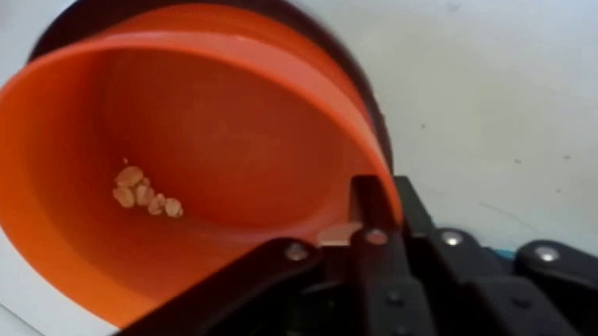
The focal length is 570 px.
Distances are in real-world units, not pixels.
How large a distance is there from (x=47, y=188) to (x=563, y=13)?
180mm

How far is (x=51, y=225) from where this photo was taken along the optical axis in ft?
0.598

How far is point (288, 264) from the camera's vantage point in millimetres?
117

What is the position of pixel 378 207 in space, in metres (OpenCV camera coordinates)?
(0.020, 0.010, 0.148)

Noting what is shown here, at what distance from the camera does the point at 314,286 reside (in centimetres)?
12.1

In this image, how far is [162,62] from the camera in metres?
0.186

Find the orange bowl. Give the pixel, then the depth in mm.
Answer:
(229, 133), 198 mm

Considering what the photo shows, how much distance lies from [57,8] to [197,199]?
99 mm

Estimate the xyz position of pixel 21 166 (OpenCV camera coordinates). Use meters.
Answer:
(-0.083, 0.000, 0.167)

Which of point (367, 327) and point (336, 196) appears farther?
point (336, 196)

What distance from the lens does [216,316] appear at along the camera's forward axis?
10.0 centimetres

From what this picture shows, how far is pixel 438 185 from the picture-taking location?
234mm

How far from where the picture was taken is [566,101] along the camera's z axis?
0.210 meters

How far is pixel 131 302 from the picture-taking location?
18.9 centimetres

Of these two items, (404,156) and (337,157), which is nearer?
(337,157)

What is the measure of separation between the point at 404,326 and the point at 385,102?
139 millimetres

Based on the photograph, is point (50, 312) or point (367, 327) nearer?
point (367, 327)
